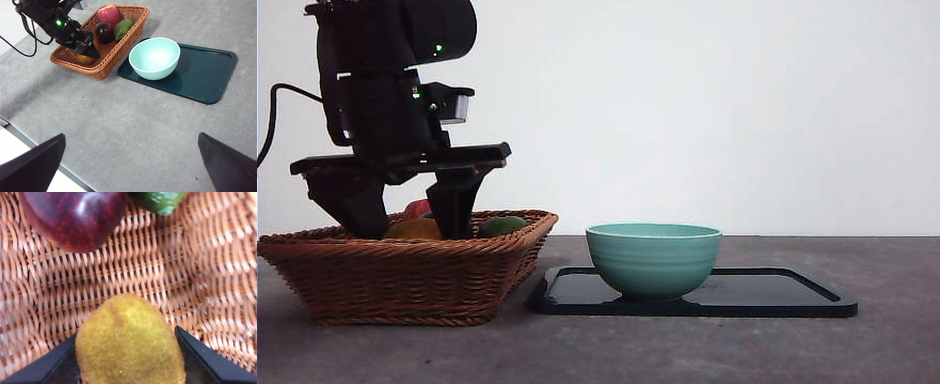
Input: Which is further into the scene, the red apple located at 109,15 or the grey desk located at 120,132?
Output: The red apple
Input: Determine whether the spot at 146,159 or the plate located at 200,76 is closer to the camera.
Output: The spot at 146,159
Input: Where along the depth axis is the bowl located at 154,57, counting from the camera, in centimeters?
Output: About 47.1 centimetres
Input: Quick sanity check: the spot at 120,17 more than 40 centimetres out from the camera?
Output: Yes
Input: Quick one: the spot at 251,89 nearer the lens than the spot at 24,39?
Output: Yes
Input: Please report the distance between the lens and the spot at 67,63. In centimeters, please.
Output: About 47.4 centimetres
